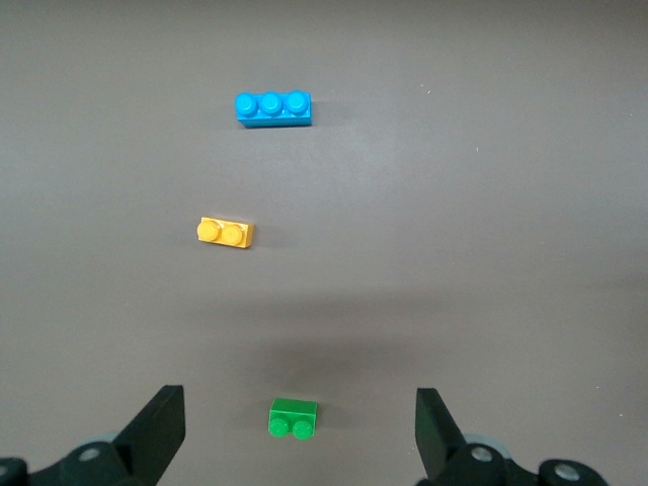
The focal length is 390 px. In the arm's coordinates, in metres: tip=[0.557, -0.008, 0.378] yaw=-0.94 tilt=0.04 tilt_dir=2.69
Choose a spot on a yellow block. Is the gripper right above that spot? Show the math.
Yellow block: pixel (221, 232)
Where the gripper would land: (329, 263)
Error right in the picture ≈ -0.138 m
Error up in the picture ≈ 0.047 m
Picture right, in the arm's axes = (cos(yaw), sin(yaw)) = (cos(-0.94), sin(-0.94)) = (0.590, -0.808)
Picture up, in the arm's axes = (-sin(yaw), cos(yaw)) = (0.808, 0.590)
Move = error right · picture right + error up · picture up = -0.138 · (0.590, -0.808) + 0.047 · (0.808, 0.590) = (-0.043, 0.139) m
Goal = tip + move = (0.557, -0.008) + (-0.043, 0.139) = (0.514, 0.131) m
Length of the move = √((-0.043)² + 0.139²) = 0.145 m
Lined up (within 0.02 m)? 0.145 ≥ 0.02, so no
